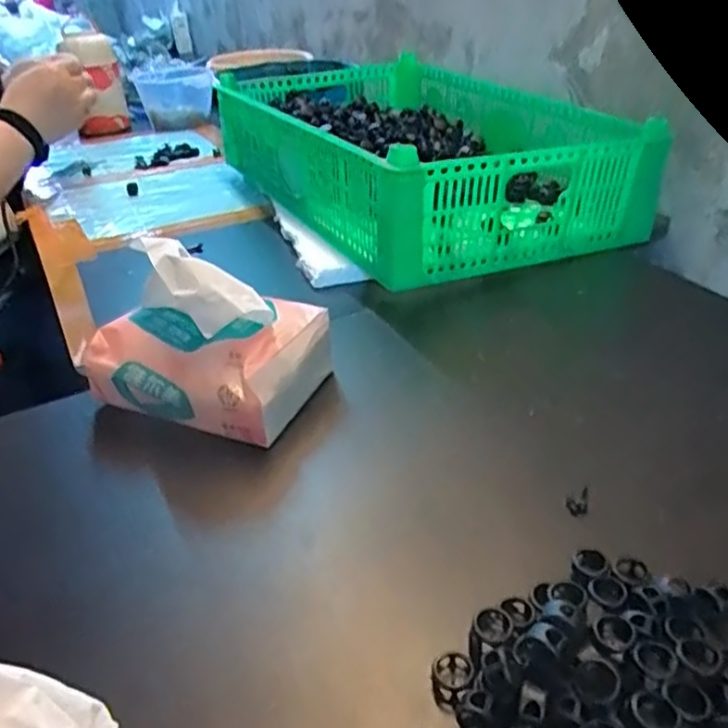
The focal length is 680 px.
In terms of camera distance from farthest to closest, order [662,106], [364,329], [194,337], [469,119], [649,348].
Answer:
[469,119] > [662,106] > [364,329] > [649,348] > [194,337]

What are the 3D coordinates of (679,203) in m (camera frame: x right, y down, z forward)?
(0.325, -0.165, 0.696)

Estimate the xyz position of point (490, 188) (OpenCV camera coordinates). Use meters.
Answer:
(0.102, -0.142, 0.547)

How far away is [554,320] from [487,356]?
0.075 meters

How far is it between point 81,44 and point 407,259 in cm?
81.3

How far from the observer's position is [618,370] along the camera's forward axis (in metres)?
0.455

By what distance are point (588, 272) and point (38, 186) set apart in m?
0.757

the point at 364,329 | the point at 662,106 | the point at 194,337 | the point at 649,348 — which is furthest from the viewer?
the point at 662,106

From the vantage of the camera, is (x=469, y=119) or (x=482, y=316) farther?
(x=469, y=119)

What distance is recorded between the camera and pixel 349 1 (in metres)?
1.168

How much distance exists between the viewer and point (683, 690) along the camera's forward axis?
0.829ft

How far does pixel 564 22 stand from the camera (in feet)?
2.459

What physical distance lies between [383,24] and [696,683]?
106.7 centimetres

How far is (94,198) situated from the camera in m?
0.867

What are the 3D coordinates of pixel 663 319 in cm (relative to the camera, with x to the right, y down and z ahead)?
(22.1, -3.3, 49.9)

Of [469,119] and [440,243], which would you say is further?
[469,119]

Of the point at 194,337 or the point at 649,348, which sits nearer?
the point at 194,337

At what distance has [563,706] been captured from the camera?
0.828 ft

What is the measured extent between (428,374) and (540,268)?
0.619 feet

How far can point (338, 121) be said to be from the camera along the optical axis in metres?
0.780

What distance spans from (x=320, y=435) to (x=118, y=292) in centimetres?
33.9

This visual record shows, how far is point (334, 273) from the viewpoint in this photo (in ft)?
1.966

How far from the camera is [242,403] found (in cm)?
39.8
